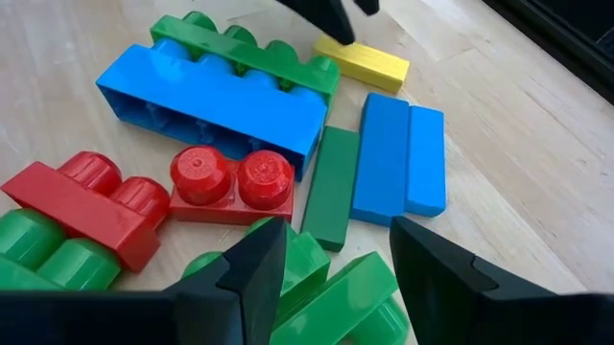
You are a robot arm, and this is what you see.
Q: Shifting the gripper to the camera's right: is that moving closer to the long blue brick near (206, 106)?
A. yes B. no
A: B
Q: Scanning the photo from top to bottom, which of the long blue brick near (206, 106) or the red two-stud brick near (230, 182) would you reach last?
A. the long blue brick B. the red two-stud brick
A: B
